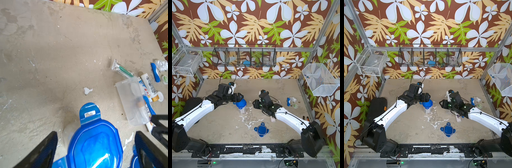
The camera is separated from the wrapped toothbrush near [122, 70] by 36.8 centimeters.
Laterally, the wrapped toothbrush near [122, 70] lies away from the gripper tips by 9.8 centimeters right.
